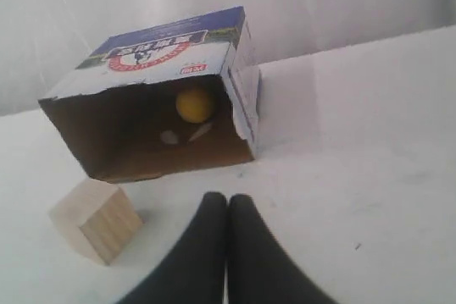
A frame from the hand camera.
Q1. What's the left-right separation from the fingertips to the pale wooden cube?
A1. Left 0.131 metres

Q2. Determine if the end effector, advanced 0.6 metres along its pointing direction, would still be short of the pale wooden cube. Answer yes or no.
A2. No

